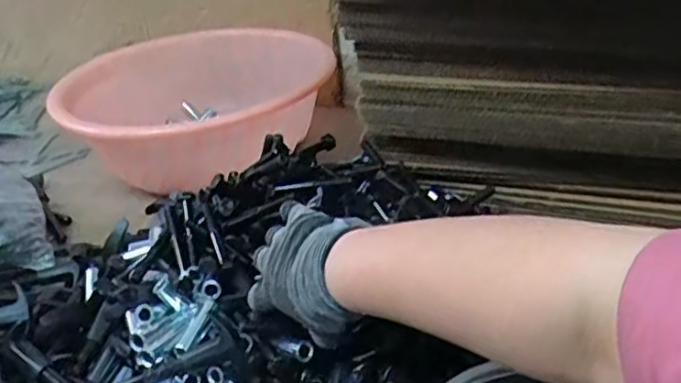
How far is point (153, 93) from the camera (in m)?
0.860
